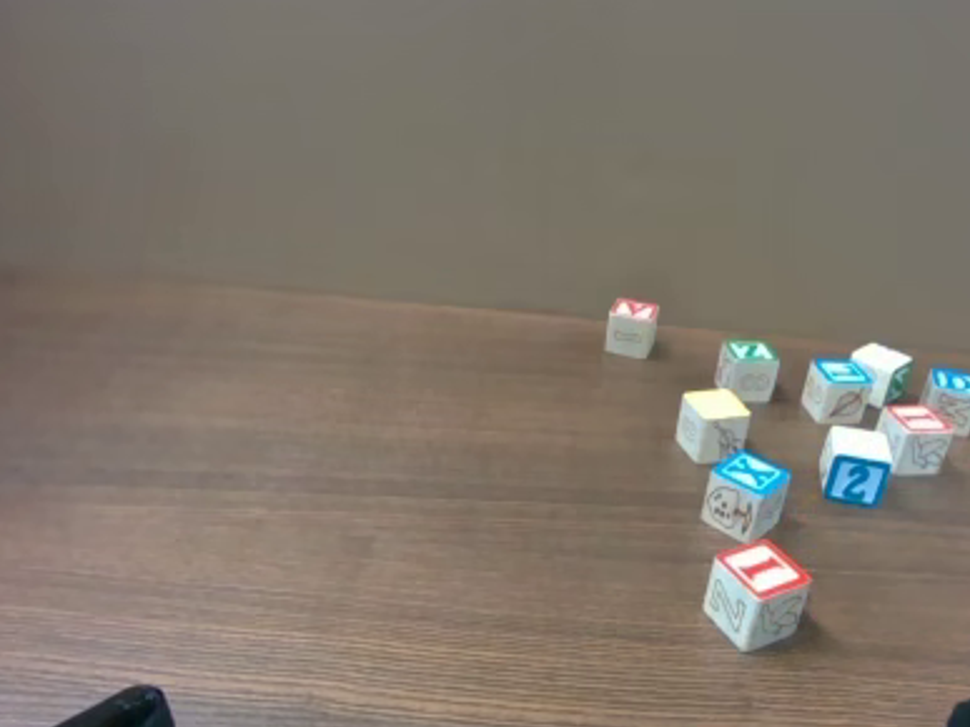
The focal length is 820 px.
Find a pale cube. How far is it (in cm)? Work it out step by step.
Location: (758, 592)
Endpoints: (717, 555), (793, 632)
Size in the image = √((793 - 717)² + (632 - 555)²) = 108 px
Actual size ≈ 4.7 cm
Depth = focal length × actual size / size in the image = 820 × 4.7 / 108 = 35.7 cm
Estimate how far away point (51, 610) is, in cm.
31.9
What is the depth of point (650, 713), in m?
0.306
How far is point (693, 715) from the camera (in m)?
0.307
